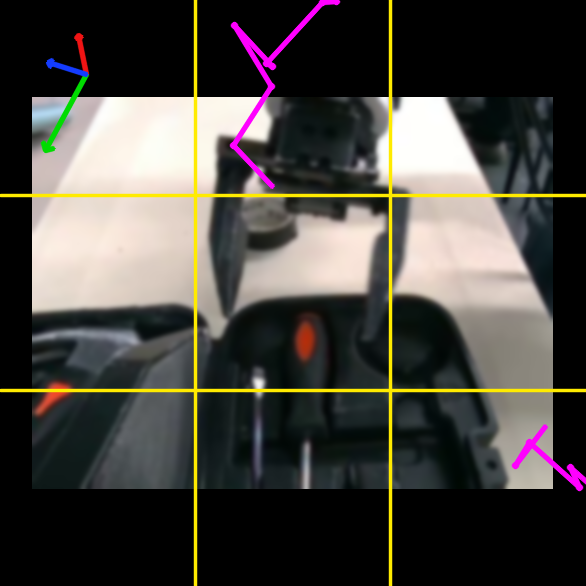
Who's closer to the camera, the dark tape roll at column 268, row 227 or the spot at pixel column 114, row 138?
The dark tape roll at column 268, row 227
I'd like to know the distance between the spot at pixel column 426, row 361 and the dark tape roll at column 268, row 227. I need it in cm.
Approx. 17.5cm
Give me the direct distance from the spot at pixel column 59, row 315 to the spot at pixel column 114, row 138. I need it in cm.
Approx. 27.0cm
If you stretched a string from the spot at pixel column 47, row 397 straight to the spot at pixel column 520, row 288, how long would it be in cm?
Approx. 30.1cm
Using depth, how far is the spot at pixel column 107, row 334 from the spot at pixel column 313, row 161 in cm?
Approx. 15.9cm
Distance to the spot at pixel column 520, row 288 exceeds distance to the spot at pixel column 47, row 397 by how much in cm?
Approx. 7.1cm
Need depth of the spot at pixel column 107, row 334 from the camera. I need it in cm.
Approx. 32.3cm
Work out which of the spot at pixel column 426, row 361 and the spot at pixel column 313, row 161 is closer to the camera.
The spot at pixel column 313, row 161
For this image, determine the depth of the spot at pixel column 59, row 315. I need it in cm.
Approx. 33.3cm
